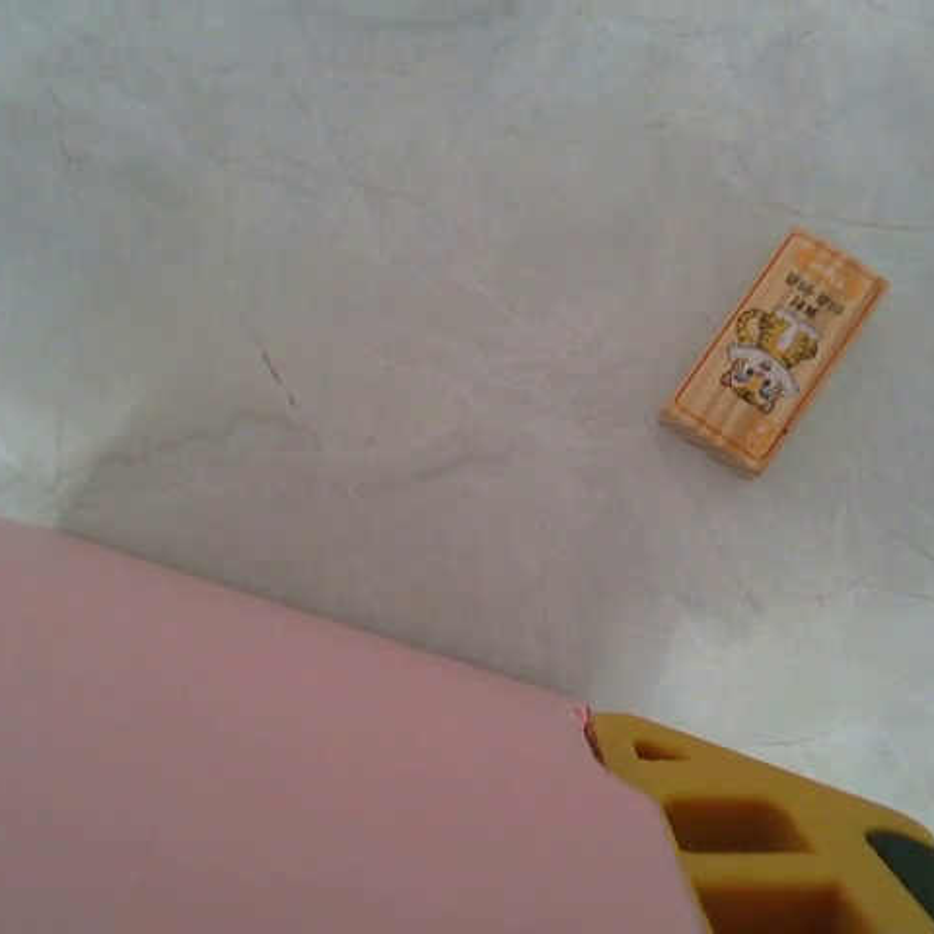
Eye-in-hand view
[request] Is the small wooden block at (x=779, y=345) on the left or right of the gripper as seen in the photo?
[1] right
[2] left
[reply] 1
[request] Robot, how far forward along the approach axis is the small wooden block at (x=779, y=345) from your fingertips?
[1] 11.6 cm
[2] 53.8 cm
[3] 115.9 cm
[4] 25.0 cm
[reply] 1
